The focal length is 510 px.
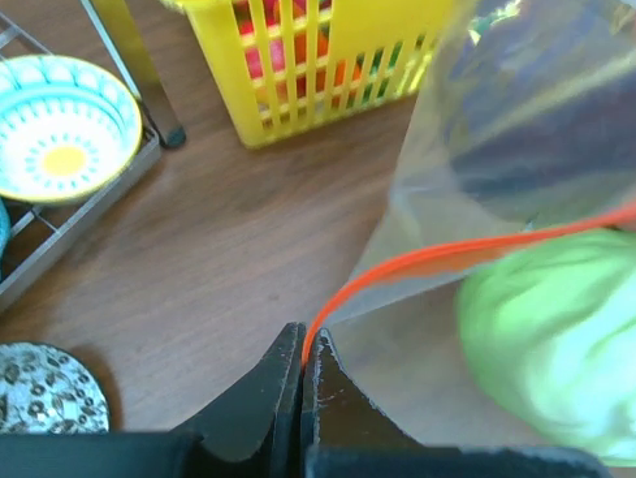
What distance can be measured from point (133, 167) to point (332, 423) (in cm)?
35.6

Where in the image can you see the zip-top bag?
(536, 94)

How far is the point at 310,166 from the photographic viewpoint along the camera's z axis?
442mm

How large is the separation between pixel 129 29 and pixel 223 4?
0.356 feet

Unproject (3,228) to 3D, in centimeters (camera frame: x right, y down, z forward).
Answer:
(-21.5, -0.7, 35.1)

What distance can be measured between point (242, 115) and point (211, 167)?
0.081 meters

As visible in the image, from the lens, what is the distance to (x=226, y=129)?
448 mm

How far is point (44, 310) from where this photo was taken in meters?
0.398

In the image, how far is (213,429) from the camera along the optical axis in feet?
0.246

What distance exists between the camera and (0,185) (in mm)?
335

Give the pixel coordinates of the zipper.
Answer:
[432,259]

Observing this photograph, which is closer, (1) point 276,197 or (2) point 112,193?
(2) point 112,193

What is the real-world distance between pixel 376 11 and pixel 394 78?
0.366ft

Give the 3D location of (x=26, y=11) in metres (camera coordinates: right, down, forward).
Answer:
(-0.265, -0.207, 0.473)

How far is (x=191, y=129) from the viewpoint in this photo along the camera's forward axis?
1.466ft

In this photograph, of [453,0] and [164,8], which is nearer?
[453,0]

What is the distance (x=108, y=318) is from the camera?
0.398 metres

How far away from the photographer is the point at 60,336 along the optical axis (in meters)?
0.393

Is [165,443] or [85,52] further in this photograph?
[85,52]
